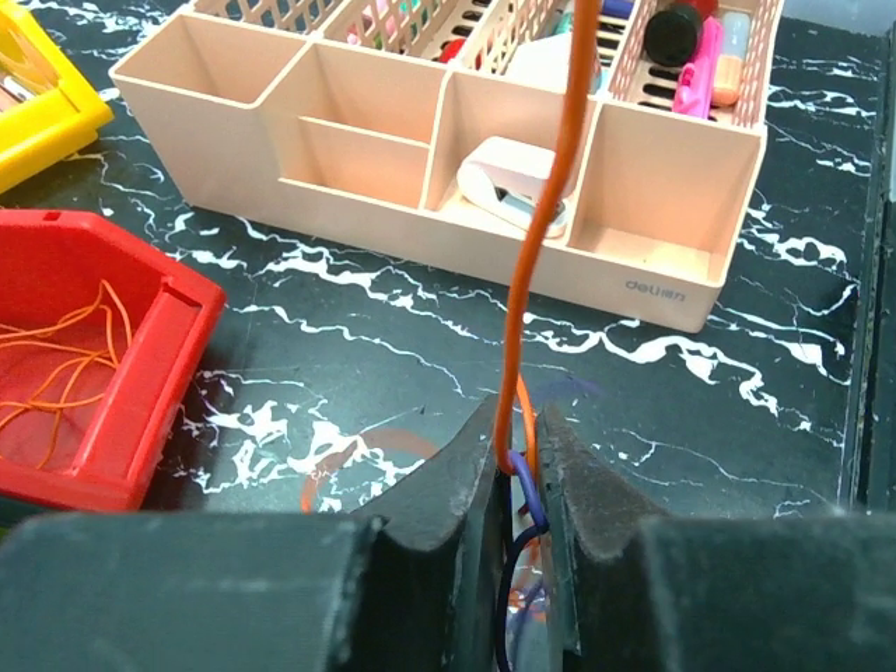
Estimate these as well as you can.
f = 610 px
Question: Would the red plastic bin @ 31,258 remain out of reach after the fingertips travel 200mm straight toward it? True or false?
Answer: True.

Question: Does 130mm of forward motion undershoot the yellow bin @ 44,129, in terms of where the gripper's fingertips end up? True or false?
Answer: True.

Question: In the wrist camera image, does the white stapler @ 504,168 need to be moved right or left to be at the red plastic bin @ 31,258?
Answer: Left.

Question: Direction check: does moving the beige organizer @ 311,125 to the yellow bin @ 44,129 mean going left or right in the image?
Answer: Left.

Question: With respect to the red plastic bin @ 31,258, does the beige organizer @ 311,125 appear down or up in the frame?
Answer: Up.

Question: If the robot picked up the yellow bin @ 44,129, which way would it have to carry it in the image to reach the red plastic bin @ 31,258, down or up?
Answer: Down.

